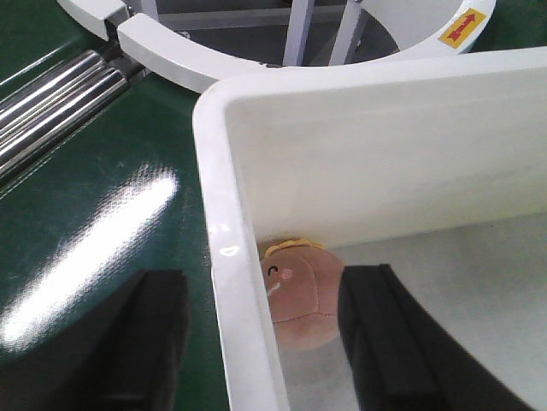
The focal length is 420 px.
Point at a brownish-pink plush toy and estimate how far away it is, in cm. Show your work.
Location: (302, 273)
Endpoints: (297, 241), (318, 346)
Span in pixels = sqrt((318 - 297)**2 + (346 - 241)**2) = 107 px
Actual span ~ 8.1 cm
Depth = focal length * actual span / span in pixels = 420 * 8.1 / 107 = 31.8 cm
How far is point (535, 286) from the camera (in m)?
0.395
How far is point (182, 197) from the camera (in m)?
0.422
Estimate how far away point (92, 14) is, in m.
0.484
